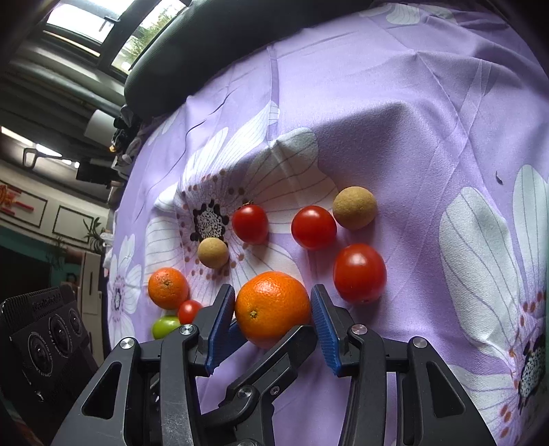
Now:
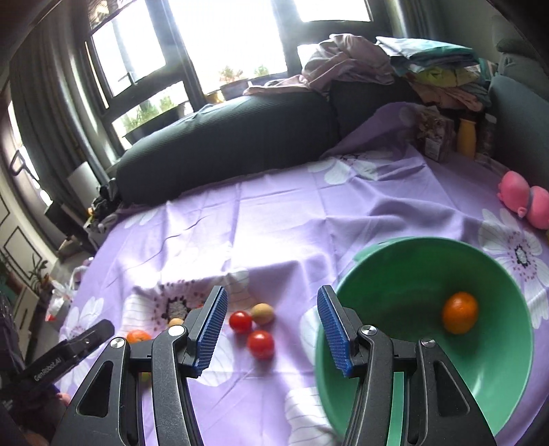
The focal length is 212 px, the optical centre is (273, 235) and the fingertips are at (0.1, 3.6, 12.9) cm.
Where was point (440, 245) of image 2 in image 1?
out of view
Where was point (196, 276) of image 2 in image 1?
[228, 162]
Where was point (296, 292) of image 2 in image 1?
[417, 162]
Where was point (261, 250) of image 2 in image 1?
[327, 101]
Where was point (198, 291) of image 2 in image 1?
[234, 185]
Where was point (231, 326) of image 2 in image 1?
[296, 238]
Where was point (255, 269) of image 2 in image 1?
[326, 126]
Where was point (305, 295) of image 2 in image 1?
[437, 166]
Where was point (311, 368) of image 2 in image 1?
[457, 332]
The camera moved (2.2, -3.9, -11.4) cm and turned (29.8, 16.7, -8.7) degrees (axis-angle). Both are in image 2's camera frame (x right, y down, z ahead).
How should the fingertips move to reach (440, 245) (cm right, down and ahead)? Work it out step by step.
Match in image 1: out of view, so can't triangulate
Estimated depth ~ 15.8 cm
Right of the camera ~ 16.0 cm
Down from the camera ~ 1.0 cm
Offset = (right, down, depth) - fingertips = (16.0, 1.0, 15.8) - (0.1, 3.6, 12.9) = (15.9, -2.6, 2.9) cm
Would closing now pinch that exact spot? no
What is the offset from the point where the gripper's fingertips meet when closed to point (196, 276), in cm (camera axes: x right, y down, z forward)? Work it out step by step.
Match in image 1: (228, 162)
Lens distortion: too large to triangulate
Estimated depth ~ 27.2 cm
Right of the camera ~ -10.5 cm
Down from the camera ~ 5.6 cm
Offset = (right, down, depth) - fingertips = (-10.5, 5.6, 27.2) - (0.1, 3.6, 12.9) = (-10.6, 2.0, 14.3) cm
Would closing now pinch that exact spot? no
